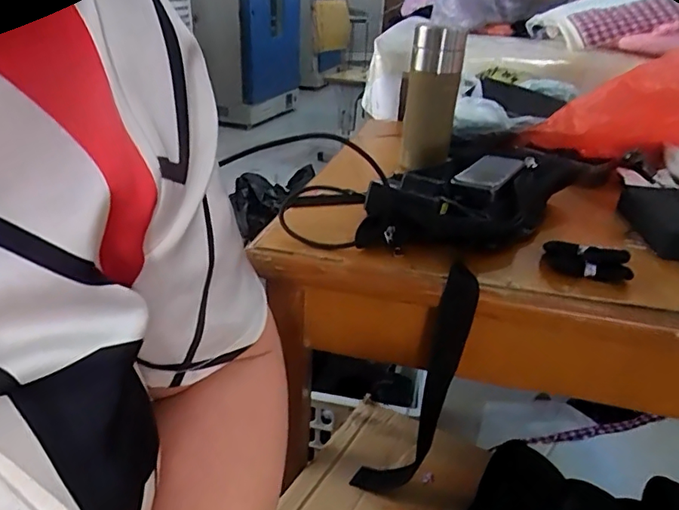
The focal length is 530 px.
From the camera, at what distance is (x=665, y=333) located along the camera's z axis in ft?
1.45

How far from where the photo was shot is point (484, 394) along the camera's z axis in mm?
1110

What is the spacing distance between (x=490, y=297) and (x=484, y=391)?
70.8cm

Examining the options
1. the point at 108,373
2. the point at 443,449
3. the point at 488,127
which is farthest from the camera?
the point at 488,127

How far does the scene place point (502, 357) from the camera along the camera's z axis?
502 millimetres

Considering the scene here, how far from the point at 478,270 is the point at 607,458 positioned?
59.9 centimetres

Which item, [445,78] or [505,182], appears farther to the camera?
[445,78]

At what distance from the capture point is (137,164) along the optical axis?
180 mm

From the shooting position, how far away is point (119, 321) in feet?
0.62

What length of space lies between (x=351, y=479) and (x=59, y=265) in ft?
1.77

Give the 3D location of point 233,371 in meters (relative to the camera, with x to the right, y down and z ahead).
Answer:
(-0.063, 0.069, 0.313)

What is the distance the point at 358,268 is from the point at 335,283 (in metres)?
0.03

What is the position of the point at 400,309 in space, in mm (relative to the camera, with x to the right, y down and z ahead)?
(58, 52, 501)

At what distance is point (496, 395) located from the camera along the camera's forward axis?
3.549 ft

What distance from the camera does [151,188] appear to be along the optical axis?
18.7 centimetres

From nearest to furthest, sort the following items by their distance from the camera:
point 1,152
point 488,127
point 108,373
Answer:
point 1,152 → point 108,373 → point 488,127

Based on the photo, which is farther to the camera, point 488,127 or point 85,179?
point 488,127

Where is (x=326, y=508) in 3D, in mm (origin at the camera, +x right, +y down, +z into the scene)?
(-15, 284, 594)

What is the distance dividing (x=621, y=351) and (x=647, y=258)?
0.11 m

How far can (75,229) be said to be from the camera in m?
0.16

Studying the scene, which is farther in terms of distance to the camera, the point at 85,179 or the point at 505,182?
the point at 505,182

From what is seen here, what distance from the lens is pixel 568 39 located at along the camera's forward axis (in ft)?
3.14

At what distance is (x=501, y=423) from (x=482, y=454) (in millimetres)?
431
